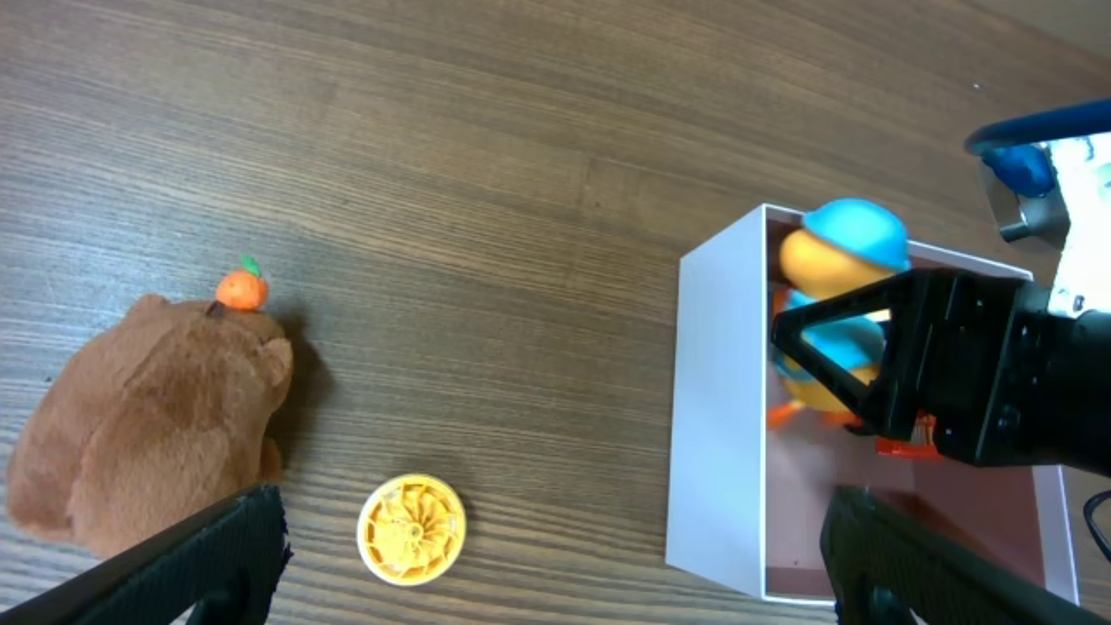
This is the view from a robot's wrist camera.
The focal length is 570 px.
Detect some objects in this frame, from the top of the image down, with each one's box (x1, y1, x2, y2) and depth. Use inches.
1. white box: [667, 205, 1078, 606], 10.1 in
2. brown plush toy: [7, 295, 293, 557], 8.1 in

